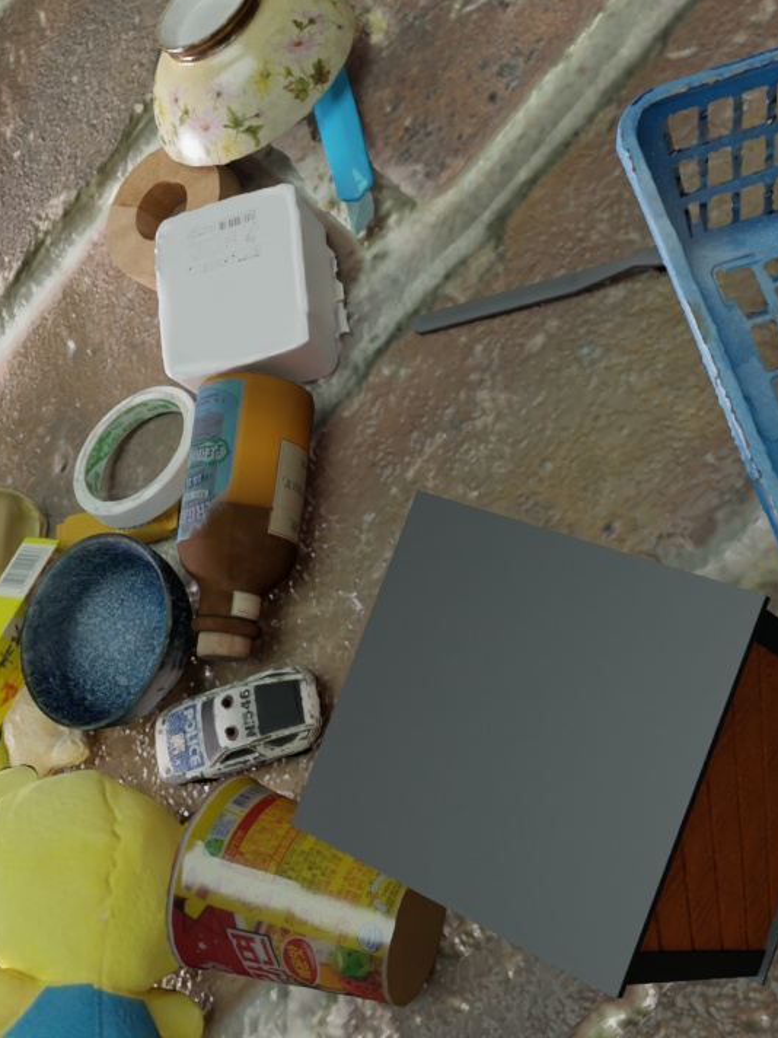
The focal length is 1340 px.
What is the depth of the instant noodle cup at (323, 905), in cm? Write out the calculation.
Edge pixels: (173, 868), (445, 917)
True span ≈ 13.5 cm
Apparent span = √((445 − 173)² + (917 − 868)²) = 276 px
Depth = focal length × true span / apparent span = 1340 × 13.5 / 276 = 65.5 cm
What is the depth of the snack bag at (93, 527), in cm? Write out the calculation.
Edge pixels: (55, 534), (178, 521)
True span ≈ 7.7 cm
Apparent span = √((178 − 55)² + (534 − 521)²) = 124 px
Depth = focal length × true span / apparent span = 1340 × 7.7 / 124 = 83.2 cm
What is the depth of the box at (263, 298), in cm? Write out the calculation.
Edge pixels: (282, 183), (284, 378)
True span ≈ 11.7 cm
Apparent span = √((284 − 282)² + (378 − 183)²) = 195 px
Depth = focal length × true span / apparent span = 1340 × 11.7 / 195 = 80.4 cm
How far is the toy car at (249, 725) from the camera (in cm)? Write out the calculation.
Edge pixels: (155, 752), (322, 701)
True span ≈ 9.6 cm
Apparent span = √((322 − 155)² + (752 − 701)²) = 175 px
Depth = focal length × true span / apparent span = 1340 × 9.6 / 175 = 73.5 cm
